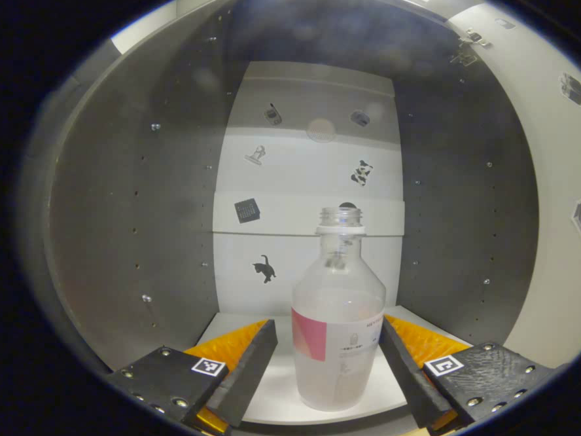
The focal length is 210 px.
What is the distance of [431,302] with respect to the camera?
264mm

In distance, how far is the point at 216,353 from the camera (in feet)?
0.30

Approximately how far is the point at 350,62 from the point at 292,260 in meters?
0.55

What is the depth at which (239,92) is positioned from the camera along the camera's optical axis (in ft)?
1.26

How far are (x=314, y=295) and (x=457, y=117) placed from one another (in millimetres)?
345

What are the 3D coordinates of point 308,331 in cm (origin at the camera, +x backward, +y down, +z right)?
(-10.9, 7.8, 0.8)

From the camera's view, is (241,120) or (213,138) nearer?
(213,138)

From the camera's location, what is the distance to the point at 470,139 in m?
0.19

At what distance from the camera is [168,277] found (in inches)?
7.66

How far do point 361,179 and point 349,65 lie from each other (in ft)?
1.18

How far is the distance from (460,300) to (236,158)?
0.47m

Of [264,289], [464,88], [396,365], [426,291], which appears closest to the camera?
[396,365]

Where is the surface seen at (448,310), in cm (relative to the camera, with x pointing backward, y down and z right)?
(-22.1, 16.5, 23.2)

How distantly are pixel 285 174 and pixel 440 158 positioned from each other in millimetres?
279

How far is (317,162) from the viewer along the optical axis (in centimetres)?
38.5

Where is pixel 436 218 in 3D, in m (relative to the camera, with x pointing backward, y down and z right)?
(-0.280, 0.001, 0.236)

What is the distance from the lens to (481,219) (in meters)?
0.18

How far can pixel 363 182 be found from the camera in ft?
1.26

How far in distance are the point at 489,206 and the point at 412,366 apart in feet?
0.78

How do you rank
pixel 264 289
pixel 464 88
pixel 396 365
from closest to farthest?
pixel 396 365 → pixel 464 88 → pixel 264 289

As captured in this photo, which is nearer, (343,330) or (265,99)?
(343,330)

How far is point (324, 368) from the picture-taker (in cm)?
10.3

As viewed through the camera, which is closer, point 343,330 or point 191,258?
point 343,330
